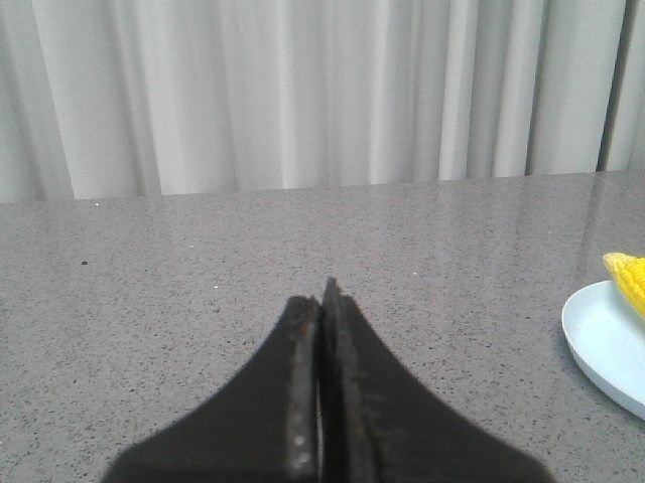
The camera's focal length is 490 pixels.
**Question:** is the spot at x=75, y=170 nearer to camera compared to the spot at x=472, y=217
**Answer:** No

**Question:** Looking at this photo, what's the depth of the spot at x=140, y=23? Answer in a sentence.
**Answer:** It's about 26.2 in away.

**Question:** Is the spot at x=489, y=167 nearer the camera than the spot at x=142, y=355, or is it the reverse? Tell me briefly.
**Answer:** Closer: the spot at x=142, y=355

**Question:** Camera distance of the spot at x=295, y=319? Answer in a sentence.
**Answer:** It's roughly 4.2 in from the lens.

